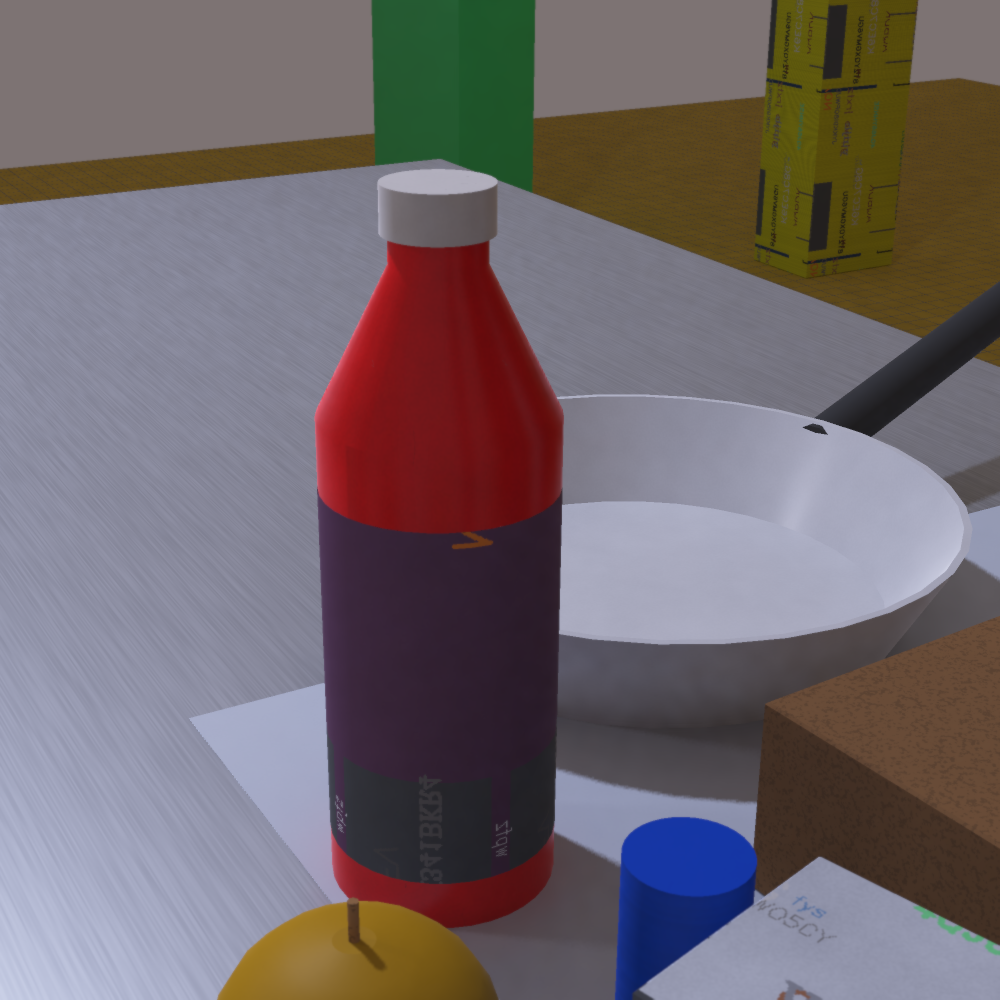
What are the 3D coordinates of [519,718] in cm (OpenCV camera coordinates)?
(0.5, 5.9, 44.1)

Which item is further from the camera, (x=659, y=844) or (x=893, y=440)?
(x=893, y=440)

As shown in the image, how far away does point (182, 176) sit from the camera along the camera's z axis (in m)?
4.672

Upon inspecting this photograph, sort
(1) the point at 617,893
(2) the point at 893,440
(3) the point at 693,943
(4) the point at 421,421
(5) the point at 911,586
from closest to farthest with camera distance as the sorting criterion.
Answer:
(3) the point at 693,943 → (4) the point at 421,421 → (1) the point at 617,893 → (5) the point at 911,586 → (2) the point at 893,440

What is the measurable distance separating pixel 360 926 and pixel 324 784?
167 mm

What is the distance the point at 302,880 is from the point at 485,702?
0.091m

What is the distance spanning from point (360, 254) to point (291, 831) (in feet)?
2.300

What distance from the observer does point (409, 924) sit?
0.364 meters

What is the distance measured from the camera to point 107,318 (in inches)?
39.32

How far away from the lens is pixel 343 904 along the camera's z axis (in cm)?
37.4

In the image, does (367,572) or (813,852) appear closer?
(367,572)

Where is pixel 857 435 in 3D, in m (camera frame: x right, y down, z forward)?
(0.151, -0.027, 0.693)

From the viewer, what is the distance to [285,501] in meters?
0.738

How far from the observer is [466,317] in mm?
406

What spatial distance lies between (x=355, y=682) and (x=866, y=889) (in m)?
0.156

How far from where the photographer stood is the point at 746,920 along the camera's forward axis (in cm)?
32.4

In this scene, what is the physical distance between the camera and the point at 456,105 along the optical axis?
3.637m
